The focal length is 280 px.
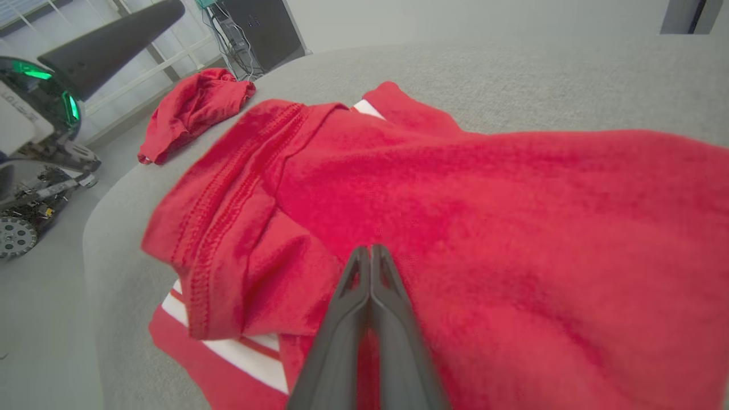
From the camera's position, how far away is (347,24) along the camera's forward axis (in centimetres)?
82.1

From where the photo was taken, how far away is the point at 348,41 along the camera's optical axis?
0.852 meters

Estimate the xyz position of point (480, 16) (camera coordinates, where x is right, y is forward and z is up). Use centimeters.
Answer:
(24.2, 56.9, 43.9)

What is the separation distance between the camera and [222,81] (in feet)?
1.287

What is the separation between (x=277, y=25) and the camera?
1.770 meters

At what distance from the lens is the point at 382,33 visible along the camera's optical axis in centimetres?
76.4

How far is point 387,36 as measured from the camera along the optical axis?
75.5cm

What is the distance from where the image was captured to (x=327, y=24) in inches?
34.37

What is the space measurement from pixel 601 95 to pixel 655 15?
0.465 meters

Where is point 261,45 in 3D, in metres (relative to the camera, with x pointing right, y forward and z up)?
(-0.645, 1.744, 1.145)

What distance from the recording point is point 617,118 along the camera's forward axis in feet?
0.456

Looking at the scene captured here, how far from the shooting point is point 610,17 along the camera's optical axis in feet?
1.416

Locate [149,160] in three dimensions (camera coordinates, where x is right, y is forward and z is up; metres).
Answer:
(-0.263, 0.340, 0.083)
